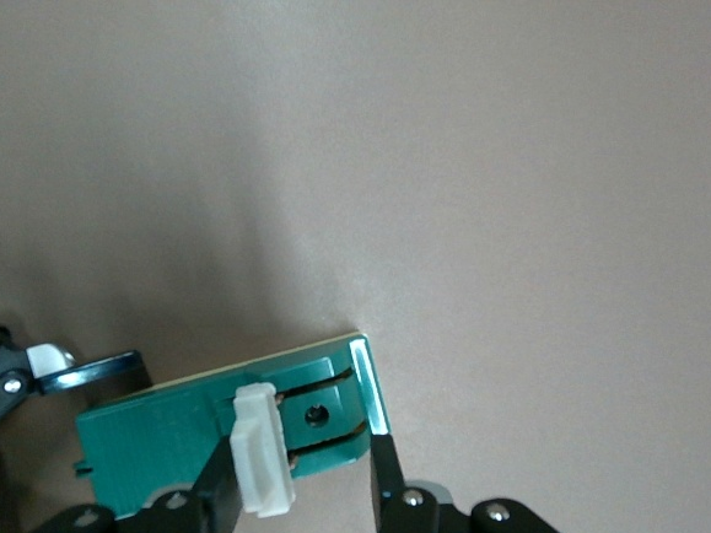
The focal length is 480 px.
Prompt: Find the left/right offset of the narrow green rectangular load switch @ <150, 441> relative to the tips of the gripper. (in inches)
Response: left by 2.4 inches

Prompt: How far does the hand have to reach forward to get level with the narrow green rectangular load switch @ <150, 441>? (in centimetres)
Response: ~2.1 centimetres

